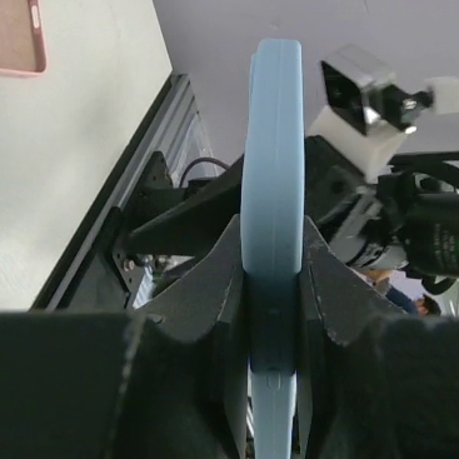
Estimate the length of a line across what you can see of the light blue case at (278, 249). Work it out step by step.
Actual size: about 1.2 cm
Endpoints: (241, 248), (301, 250)
Apparent size = sqrt((301 - 241)^2 + (250 - 248)^2) = 60 px
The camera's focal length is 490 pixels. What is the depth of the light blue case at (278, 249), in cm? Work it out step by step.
Distance = focal length * actual size / apparent size = 490 * 1.2 / 60 = 9.8 cm
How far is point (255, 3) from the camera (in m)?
0.756
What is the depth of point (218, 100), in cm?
86.7
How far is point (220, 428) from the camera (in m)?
0.070
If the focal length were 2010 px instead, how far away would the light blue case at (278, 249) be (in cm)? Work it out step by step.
Distance = focal length * actual size / apparent size = 2010 * 1.2 / 60 = 40.2 cm
